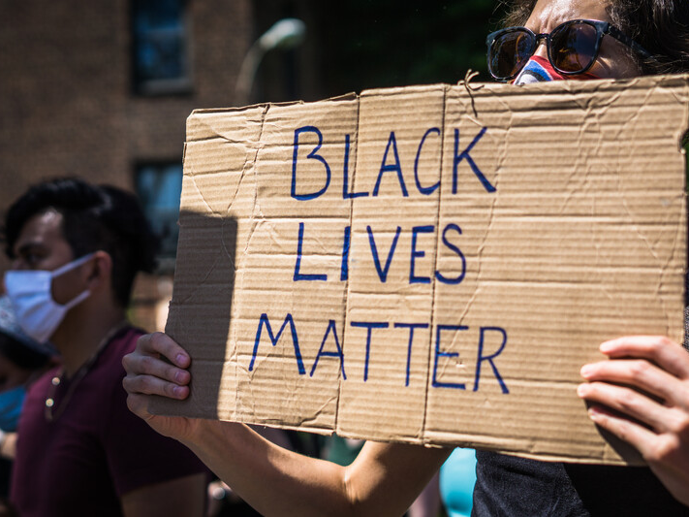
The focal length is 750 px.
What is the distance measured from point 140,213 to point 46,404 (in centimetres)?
92

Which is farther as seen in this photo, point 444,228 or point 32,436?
point 32,436

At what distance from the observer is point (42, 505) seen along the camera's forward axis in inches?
95.0

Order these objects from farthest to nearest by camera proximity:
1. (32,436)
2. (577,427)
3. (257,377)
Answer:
(32,436) > (257,377) > (577,427)

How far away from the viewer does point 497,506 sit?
4.81 feet

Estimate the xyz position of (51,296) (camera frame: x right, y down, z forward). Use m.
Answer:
(-1.16, 0.15, 3.01)

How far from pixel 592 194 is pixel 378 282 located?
15.7 inches

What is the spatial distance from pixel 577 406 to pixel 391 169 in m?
0.52

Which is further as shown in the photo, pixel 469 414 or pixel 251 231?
pixel 251 231

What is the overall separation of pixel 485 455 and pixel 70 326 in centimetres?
198

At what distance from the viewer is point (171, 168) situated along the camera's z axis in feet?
47.7

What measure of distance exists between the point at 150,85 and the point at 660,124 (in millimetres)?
14390

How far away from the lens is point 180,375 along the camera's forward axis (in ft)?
4.79

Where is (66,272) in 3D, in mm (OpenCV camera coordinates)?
(-1102, 54, 3013)

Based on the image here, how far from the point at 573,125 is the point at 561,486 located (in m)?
0.65

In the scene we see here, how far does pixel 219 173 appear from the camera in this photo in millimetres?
1545

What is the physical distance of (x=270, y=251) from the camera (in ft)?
4.79

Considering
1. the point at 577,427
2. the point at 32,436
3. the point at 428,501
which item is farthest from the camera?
the point at 428,501

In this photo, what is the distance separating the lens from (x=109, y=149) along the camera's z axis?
14.4 metres

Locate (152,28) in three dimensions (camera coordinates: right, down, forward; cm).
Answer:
(-370, -443, 1461)

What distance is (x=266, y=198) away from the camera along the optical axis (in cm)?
148

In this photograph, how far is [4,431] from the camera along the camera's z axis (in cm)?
383

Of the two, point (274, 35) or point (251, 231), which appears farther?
point (274, 35)
